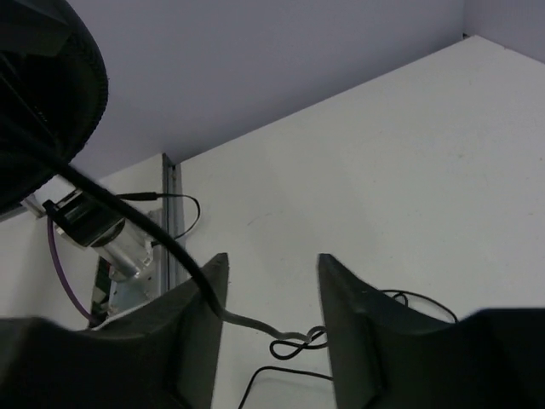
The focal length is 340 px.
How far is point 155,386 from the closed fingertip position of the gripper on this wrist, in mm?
91

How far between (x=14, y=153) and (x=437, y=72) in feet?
2.37

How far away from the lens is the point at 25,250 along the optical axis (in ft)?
2.24

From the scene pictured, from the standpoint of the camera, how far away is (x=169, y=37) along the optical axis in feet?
2.05

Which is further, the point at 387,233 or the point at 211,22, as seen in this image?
the point at 211,22

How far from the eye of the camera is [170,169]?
29.26 inches

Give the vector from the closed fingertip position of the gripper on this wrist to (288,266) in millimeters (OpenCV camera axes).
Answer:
(18, 59, 317)

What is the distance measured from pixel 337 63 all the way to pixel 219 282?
710 mm

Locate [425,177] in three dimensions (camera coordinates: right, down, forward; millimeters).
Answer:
(222, -44, 499)

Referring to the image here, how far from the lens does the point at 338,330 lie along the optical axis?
104mm

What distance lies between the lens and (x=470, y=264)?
1.281 ft

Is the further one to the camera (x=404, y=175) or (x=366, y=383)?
(x=404, y=175)

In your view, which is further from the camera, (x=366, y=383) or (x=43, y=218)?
(x=43, y=218)

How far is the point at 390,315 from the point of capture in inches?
3.04

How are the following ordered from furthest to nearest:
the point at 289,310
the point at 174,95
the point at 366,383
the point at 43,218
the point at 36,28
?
the point at 43,218 > the point at 174,95 > the point at 289,310 > the point at 36,28 > the point at 366,383

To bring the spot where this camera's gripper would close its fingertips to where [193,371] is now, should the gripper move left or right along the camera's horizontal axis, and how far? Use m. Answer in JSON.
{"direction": "left", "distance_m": 0.020}

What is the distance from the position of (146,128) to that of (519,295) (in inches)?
27.89

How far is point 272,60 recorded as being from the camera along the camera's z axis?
0.69 metres

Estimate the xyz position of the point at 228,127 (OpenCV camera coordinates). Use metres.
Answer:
(-0.110, -0.181, 0.765)

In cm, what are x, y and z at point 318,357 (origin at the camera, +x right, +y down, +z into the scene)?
(4.6, 16.8, 37.1)

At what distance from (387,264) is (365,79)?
50.4cm

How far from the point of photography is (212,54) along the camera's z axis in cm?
66.1

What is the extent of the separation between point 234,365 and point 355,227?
0.24 m

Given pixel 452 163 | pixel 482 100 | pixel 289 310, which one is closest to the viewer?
pixel 289 310

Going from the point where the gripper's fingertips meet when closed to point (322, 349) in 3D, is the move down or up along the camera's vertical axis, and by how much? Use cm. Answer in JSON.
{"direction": "down", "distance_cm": 13.8}

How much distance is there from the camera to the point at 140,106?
0.69 metres

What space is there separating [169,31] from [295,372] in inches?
23.97
